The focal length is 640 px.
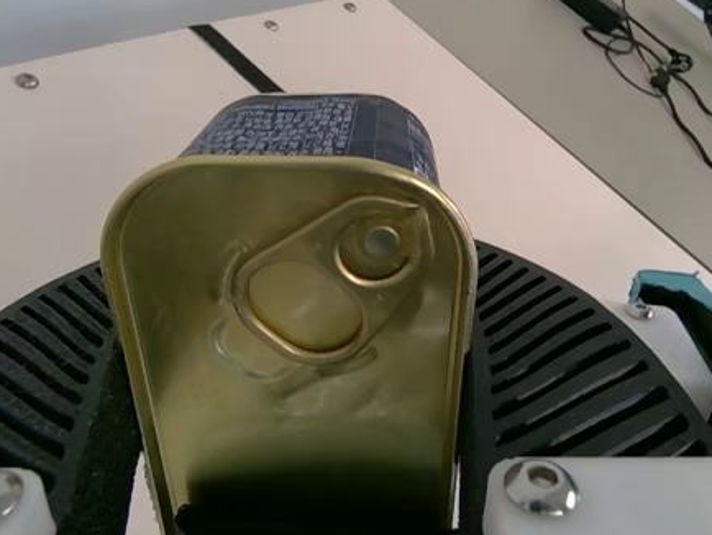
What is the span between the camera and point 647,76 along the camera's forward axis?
3.414 ft

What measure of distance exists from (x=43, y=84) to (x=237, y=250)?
39.5 cm

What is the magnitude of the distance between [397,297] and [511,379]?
21 mm

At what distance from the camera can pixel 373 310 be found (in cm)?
10.2

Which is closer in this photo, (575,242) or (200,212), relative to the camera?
(200,212)

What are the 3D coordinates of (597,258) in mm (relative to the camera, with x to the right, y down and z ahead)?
(229, -9, 607)

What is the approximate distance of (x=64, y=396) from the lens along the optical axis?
0.304 feet

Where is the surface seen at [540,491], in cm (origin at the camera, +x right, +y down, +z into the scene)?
(1.9, 2.3, 6.6)

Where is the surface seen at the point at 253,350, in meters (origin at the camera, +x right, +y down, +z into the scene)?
(-0.017, 0.013, 0.105)

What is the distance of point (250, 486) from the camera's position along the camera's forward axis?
0.368 feet

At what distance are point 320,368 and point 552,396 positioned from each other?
37mm

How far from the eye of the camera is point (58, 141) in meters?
0.400

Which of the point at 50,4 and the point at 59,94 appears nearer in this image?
the point at 59,94

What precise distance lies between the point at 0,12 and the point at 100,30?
0.095m

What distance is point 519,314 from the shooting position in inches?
4.21

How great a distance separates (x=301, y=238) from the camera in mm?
100

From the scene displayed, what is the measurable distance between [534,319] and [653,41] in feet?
4.117

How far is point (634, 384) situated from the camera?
89 mm

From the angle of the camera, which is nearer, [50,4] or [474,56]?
[50,4]

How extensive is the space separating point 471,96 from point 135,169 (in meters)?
0.409

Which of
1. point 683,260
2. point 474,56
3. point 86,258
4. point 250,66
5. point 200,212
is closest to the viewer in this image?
point 200,212

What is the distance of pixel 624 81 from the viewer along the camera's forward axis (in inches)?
38.20

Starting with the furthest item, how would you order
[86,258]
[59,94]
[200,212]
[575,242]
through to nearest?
[575,242]
[59,94]
[86,258]
[200,212]
